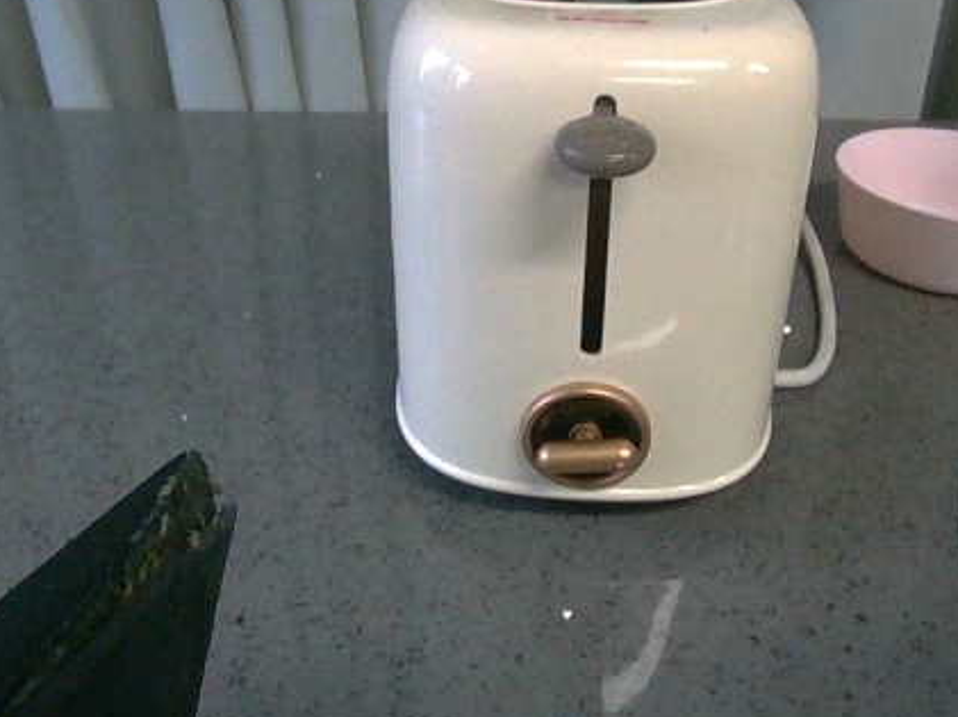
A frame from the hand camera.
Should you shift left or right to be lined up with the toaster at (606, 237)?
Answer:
Should be right.
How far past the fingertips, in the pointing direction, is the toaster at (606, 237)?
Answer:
That'd be 139 mm.
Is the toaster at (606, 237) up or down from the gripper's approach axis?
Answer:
It's down.
